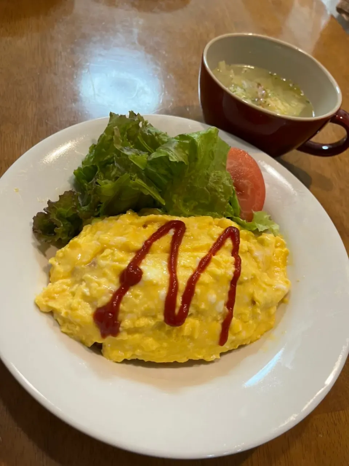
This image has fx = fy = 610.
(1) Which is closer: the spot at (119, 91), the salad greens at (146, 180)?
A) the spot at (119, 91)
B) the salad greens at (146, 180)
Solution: B
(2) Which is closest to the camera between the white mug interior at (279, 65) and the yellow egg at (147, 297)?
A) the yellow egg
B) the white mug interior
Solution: A
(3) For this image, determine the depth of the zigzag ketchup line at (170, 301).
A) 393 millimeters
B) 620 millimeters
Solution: A
